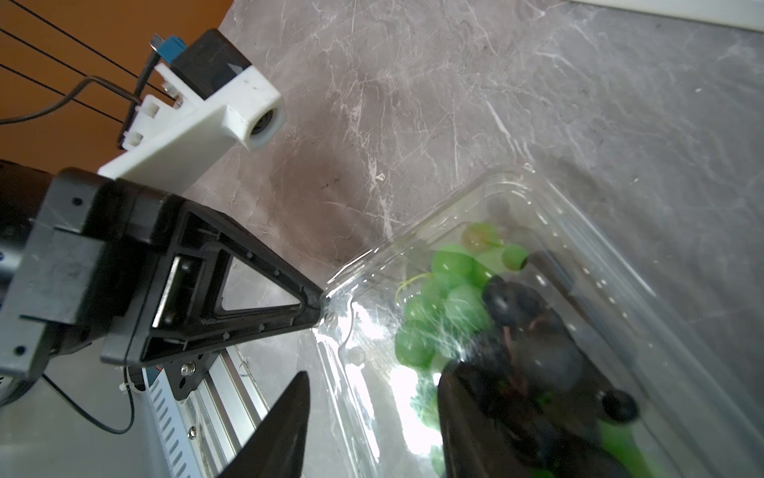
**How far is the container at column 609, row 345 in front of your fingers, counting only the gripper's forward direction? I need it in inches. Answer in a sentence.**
The remaining forward travel before the fingers are even with the container is 1.4 in.

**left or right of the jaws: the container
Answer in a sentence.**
Compared with the jaws, the container is off to the right.

